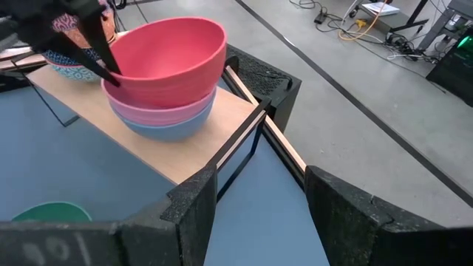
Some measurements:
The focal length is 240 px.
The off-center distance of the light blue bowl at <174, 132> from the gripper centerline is 0.10 metres to the left.
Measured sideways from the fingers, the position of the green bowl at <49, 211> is 0.31 metres to the left.
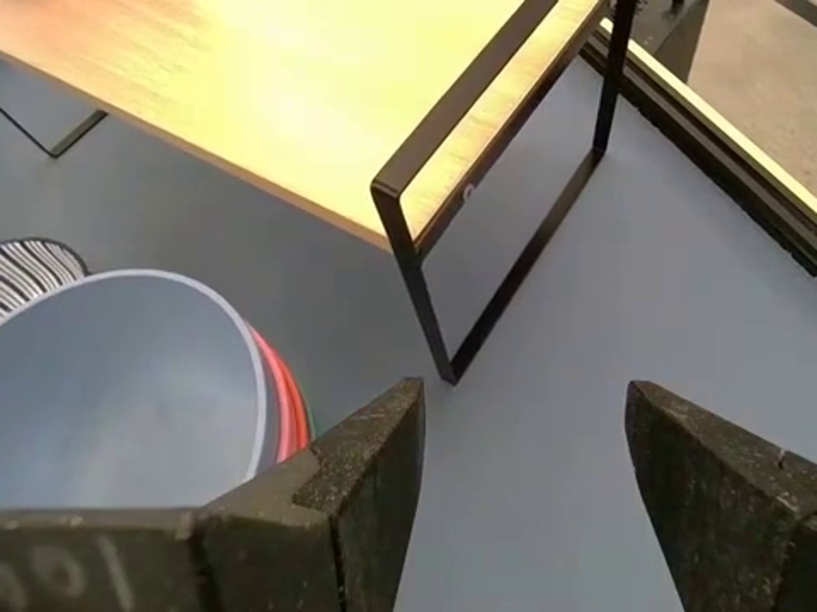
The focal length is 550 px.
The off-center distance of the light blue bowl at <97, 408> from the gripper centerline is 0.19 metres to the left.
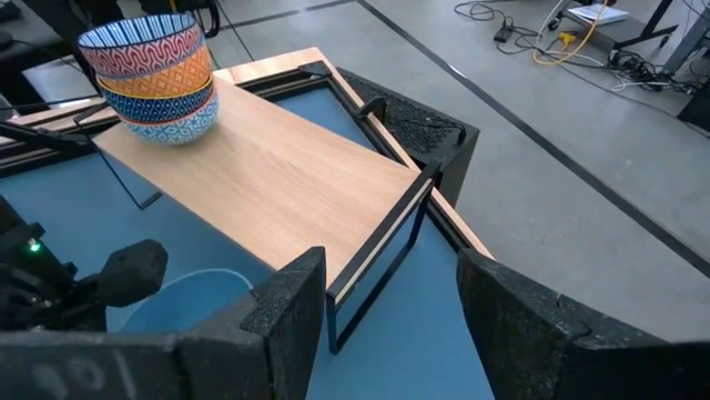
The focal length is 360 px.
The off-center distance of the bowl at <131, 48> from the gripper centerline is 0.23 metres to the left.
